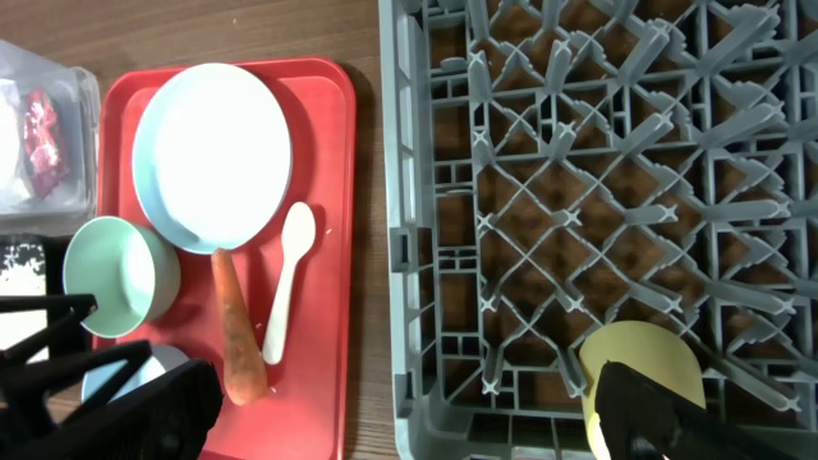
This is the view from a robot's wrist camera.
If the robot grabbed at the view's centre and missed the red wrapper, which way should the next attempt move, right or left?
left
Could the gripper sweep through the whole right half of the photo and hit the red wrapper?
no
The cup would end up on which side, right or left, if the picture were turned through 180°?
right
